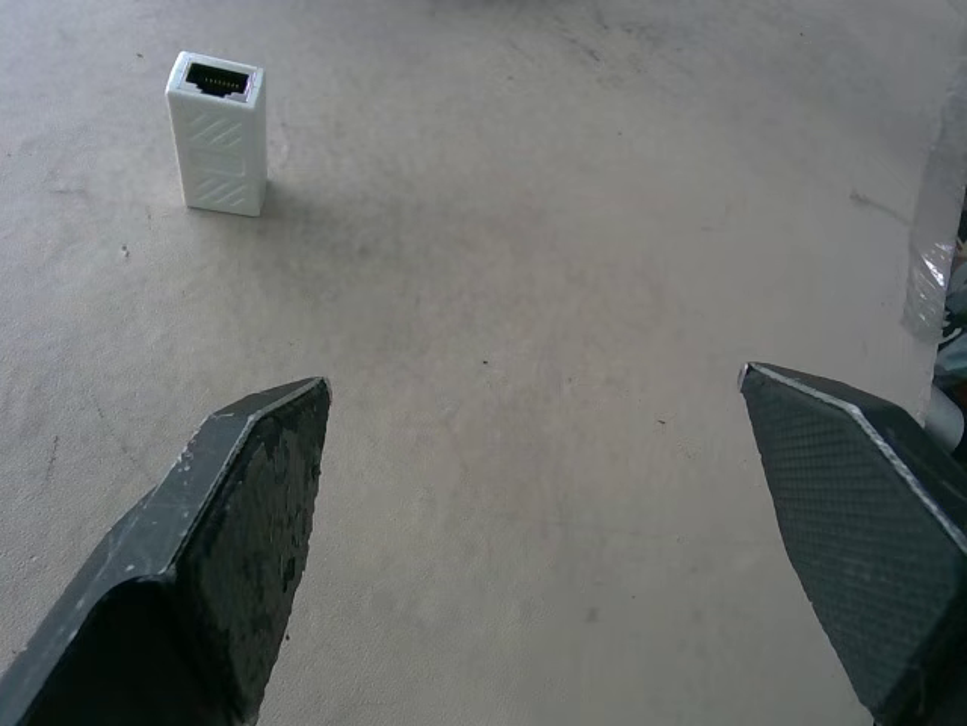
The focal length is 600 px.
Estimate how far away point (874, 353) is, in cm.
20.5
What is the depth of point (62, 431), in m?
0.130
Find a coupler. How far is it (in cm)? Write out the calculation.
Position in the image: (219, 133)
Edge pixels: (214, 57), (217, 210)
Size in the image = √((217 − 214)² + (210 − 57)²) = 153 px
Physical size ≈ 4.0 cm
Distance = focal length × physical size ÷ size in the image = 600 × 4.0 ÷ 153 = 15.7 cm
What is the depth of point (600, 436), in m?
0.165
